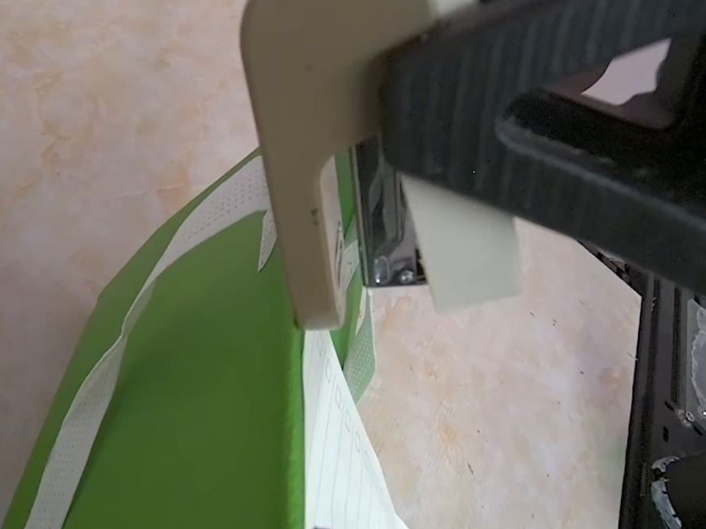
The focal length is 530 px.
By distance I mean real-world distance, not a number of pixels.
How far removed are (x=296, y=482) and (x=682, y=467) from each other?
0.494 metres

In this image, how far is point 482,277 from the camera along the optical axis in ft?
0.300

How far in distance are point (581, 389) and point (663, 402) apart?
4.01 inches

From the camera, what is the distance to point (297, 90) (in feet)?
0.255

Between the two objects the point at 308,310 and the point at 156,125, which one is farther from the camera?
the point at 156,125

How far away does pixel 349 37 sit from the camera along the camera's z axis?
2.89 inches

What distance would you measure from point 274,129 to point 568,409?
1.604 ft

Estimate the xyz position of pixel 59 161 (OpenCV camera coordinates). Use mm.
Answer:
(-218, -72, 366)

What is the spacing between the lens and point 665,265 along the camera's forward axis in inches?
3.15

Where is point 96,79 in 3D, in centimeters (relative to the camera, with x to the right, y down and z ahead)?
(-21.8, -14.7, 42.4)

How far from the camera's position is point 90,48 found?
438mm

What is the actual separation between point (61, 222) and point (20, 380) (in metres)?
0.110

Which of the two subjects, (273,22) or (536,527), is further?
(536,527)

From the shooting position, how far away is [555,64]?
0.068 metres

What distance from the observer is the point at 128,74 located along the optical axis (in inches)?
17.56

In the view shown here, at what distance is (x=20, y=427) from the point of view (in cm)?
26.7

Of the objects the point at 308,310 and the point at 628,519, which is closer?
the point at 308,310

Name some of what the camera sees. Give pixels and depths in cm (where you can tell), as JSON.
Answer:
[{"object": "receipt", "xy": [367, 521]}, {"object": "cream stapler", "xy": [308, 87], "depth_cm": 7.7}, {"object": "bag", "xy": [195, 439]}]
